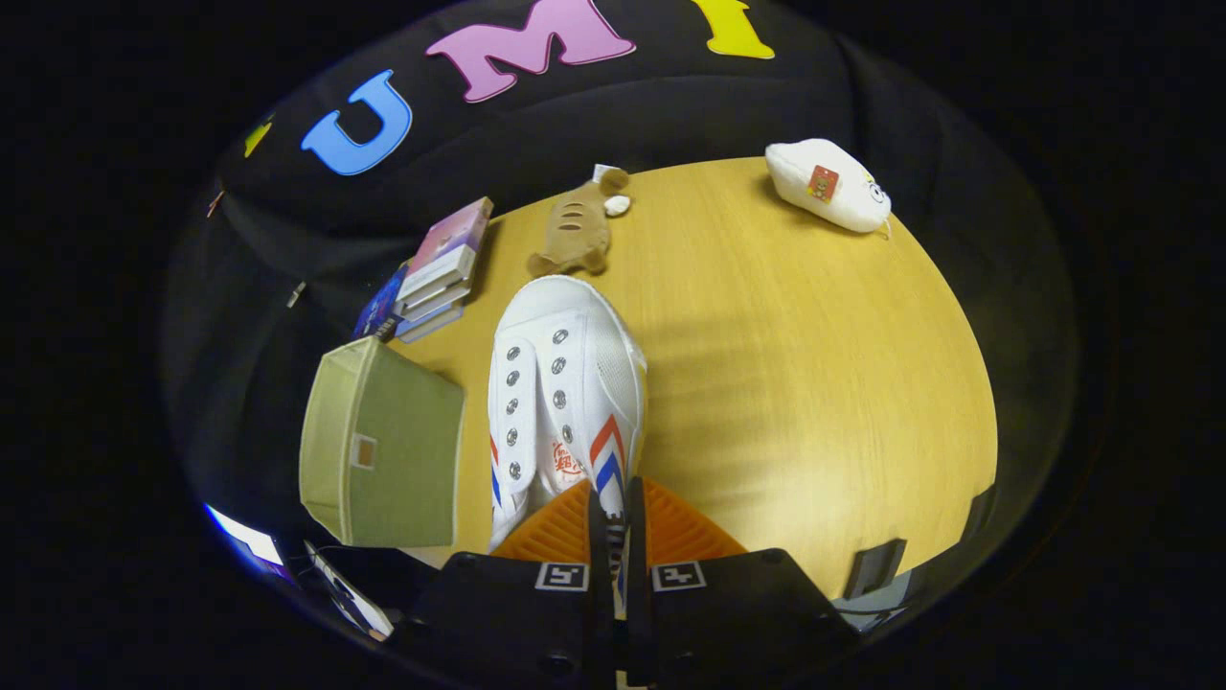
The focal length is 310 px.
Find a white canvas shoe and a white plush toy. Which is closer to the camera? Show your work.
White canvas shoe: at (560, 384), depth ≈ 14.5 cm
White plush toy: at (828, 184), depth ≈ 25.7 cm
Compare the depths: 14.5 < 25.7
Closer: white canvas shoe
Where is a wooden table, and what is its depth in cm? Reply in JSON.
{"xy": [814, 384], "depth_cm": 26.4}
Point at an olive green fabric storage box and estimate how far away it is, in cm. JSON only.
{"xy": [383, 450], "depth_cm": 25.5}
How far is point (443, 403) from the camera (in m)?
0.362
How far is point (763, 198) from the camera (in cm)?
41.4
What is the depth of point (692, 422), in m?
0.291
